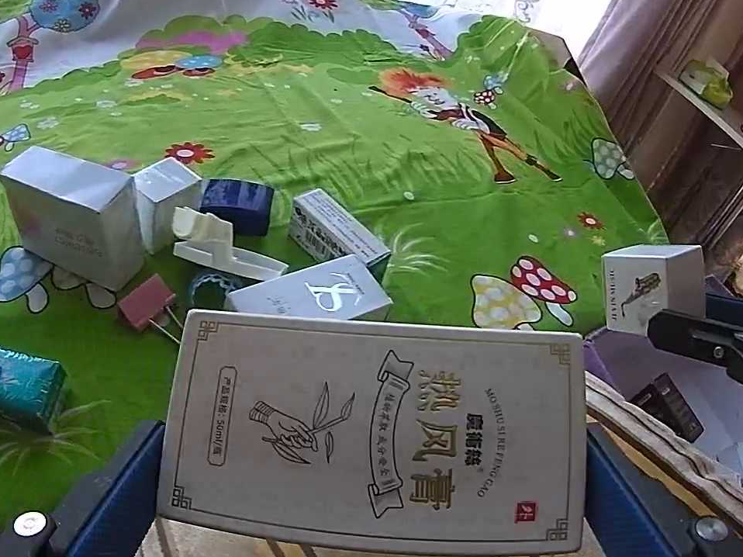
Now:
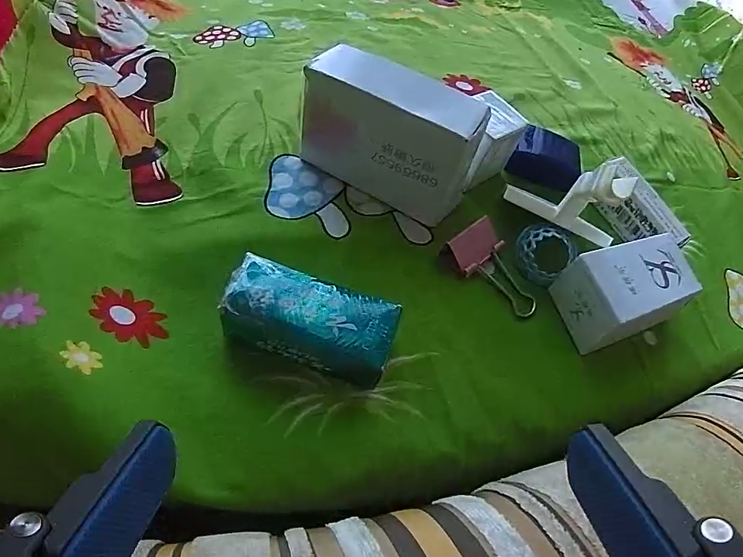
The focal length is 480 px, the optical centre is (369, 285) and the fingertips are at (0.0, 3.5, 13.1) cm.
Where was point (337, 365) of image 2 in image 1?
[16, 416]
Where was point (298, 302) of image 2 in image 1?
out of view
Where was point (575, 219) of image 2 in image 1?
[230, 262]
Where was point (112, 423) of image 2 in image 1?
out of view
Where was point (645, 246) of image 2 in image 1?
[318, 272]
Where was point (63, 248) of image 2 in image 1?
out of view
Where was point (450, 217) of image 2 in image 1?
[134, 279]
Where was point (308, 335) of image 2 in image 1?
out of view
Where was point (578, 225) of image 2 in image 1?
[237, 266]
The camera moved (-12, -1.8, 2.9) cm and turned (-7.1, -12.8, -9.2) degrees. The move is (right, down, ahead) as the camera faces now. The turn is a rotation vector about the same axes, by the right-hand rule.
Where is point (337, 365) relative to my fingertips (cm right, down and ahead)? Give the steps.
Same point in image 1: (16, 416)
Lens distortion: too large to triangulate
Estimated depth ≈ 18.9 cm
Right of the camera = (x − centre x) × depth / focal length = (337 − 369) × 18.9 / 480 = -1.3 cm
Down from the camera = (y − centre y) × depth / focal length = (365 − 285) × 18.9 / 480 = 3.1 cm
From the fingertips = (right, down, depth) − fingertips = (-1.3, 3.1, 18.9) − (0.0, 3.5, 13.1) = (-1.3, -0.4, 5.8) cm
Would the fingertips close on that exact spot? no
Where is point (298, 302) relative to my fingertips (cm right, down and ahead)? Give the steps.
Same point in image 1: out of view, so can't triangulate
Estimated depth ≈ 18.7 cm
Right of the camera = (x − centre x) × depth / focal length = (298 − 369) × 18.7 / 480 = -2.8 cm
Down from the camera = (y − centre y) × depth / focal length = (302 − 285) × 18.7 / 480 = 0.7 cm
From the fingertips = (right, down, depth) − fingertips = (-2.8, 0.7, 18.7) − (0.0, 3.5, 13.1) = (-2.8, -2.8, 5.6) cm
Would the fingertips close on that exact spot? no
